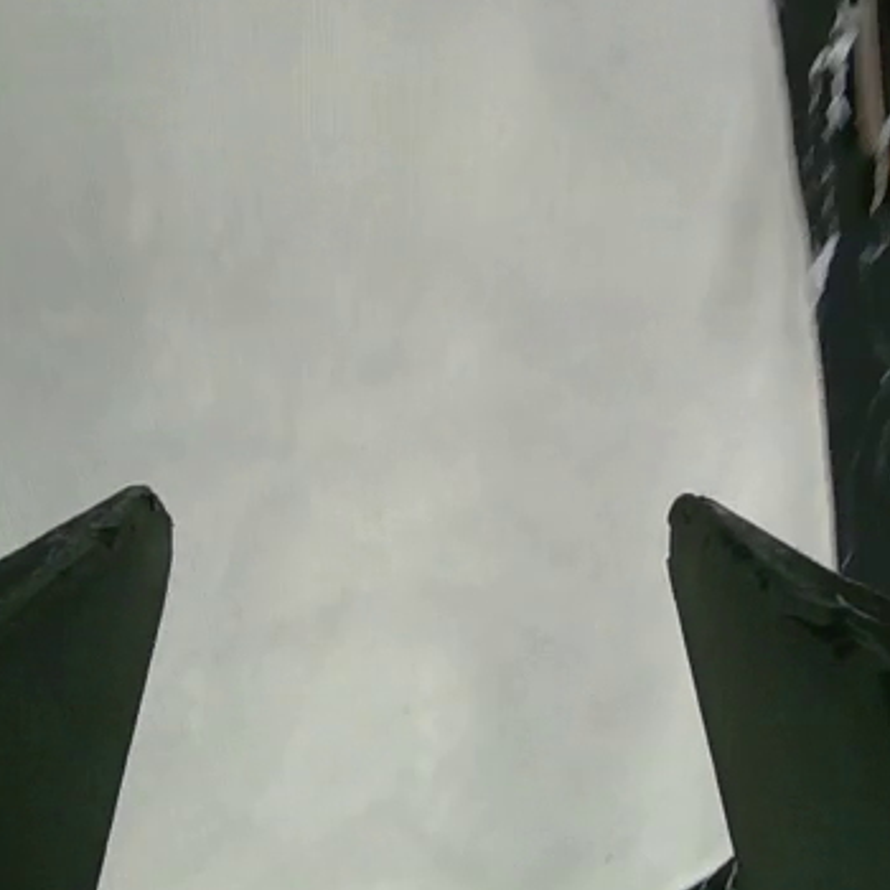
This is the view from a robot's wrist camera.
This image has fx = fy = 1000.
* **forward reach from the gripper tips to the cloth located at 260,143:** 16.8cm.
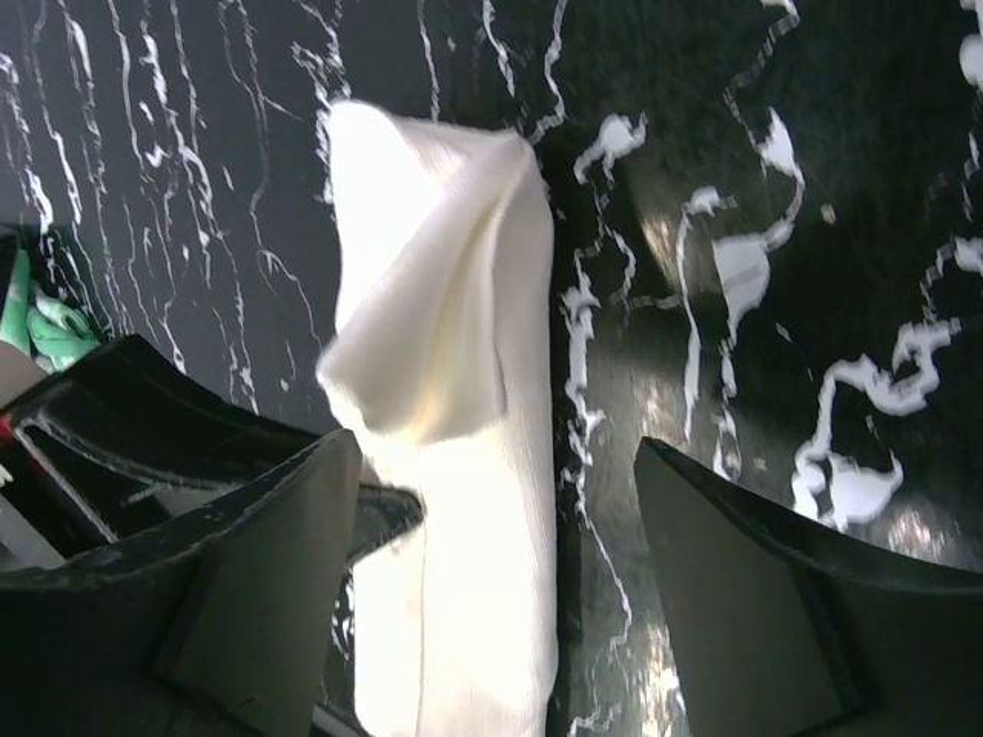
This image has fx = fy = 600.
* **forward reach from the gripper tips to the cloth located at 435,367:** 2.4cm.
